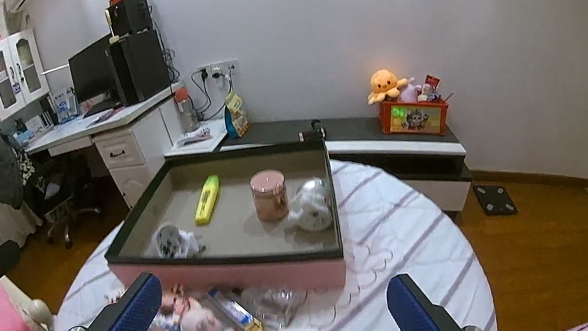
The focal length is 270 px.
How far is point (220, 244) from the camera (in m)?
0.340
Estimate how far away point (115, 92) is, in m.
1.413
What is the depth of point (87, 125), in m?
1.189
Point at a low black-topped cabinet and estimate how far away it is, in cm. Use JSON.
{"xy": [391, 143], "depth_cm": 107.5}
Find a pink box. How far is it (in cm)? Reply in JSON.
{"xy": [233, 275], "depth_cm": 26.2}
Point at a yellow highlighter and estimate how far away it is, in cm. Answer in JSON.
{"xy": [206, 200], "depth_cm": 40.5}
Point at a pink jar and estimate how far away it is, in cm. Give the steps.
Position in the image: (269, 195)
Edge pixels: (264, 170), (276, 221)
Size in pixels = √((276 − 264)² + (221 − 170)²) = 52 px
True size ≈ 6.9 cm
Depth = focal length × true size / size in pixels = 270 × 6.9 / 52 = 35.8 cm
